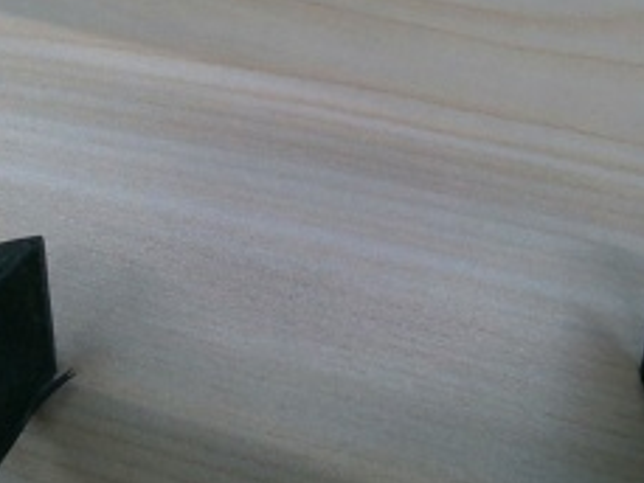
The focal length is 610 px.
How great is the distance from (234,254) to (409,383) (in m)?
0.037

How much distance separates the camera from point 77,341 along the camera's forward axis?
3.97 inches

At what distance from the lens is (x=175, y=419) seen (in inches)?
3.82

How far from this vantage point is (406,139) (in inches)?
4.73

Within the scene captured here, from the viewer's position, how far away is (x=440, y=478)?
3.79 inches

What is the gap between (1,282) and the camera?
0.067 m

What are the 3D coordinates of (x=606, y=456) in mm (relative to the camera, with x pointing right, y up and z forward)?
(44, -33, 99)

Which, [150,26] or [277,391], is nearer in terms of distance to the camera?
[277,391]

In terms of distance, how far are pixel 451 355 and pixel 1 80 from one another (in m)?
0.103

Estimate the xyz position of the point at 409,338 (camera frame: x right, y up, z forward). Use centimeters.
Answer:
(1.4, -1.6, 10.5)

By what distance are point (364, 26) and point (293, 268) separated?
2.28 inches

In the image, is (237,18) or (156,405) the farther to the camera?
(237,18)

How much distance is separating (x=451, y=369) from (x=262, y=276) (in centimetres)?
3.5

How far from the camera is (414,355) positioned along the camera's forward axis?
0.104m

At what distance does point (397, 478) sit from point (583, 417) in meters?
0.032

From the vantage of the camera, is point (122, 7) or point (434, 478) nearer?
point (434, 478)

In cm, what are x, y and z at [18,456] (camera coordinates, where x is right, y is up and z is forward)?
(-4.7, -3.3, 9.3)

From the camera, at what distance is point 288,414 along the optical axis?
99mm

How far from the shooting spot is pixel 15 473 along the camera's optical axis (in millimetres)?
92

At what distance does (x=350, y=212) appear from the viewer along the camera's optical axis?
113 millimetres
